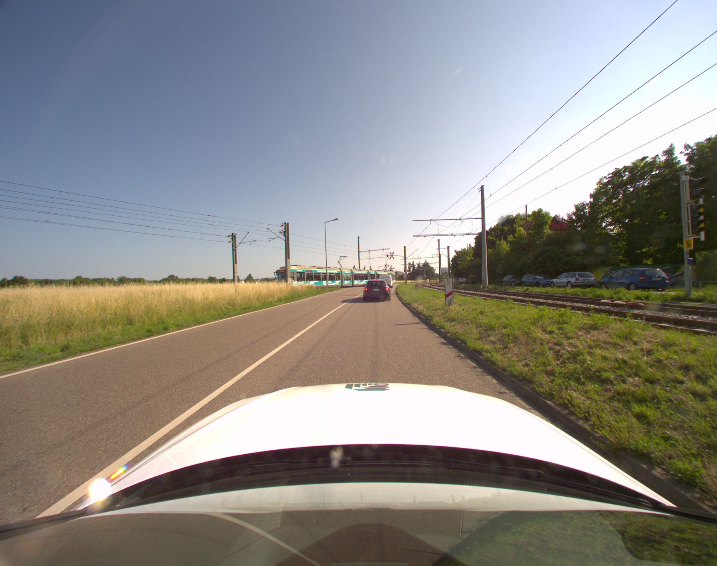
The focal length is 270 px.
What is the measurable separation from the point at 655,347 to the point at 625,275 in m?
20.4

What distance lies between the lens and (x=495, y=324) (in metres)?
6.02

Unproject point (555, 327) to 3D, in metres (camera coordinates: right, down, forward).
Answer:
(3.52, 0.84, 4.91)

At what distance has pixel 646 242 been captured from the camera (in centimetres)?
2708

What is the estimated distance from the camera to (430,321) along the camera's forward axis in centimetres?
850

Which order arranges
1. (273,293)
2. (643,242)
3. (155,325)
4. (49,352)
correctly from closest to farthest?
(49,352), (155,325), (273,293), (643,242)

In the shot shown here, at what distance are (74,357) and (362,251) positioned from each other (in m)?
53.3

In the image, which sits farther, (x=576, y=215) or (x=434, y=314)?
(x=576, y=215)

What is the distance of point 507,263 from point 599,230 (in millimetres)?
10982

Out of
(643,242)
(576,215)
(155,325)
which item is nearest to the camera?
(155,325)

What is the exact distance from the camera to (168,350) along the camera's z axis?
19.4 ft

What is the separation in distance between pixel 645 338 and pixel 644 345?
0.29 m

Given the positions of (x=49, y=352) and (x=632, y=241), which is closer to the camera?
(x=49, y=352)

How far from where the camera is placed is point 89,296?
10.2 m

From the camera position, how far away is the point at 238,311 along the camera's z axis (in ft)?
41.7

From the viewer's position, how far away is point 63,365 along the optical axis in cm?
502

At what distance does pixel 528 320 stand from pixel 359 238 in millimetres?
54256

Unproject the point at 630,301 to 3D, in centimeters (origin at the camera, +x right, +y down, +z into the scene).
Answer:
(1027, 76, 1034)

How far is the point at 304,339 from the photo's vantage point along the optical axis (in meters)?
6.81

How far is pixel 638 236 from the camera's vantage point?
29720mm

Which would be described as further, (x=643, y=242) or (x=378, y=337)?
(x=643, y=242)

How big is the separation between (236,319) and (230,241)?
81.6 feet

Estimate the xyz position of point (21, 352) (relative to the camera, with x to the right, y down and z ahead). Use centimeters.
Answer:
(-702, 145, 552)
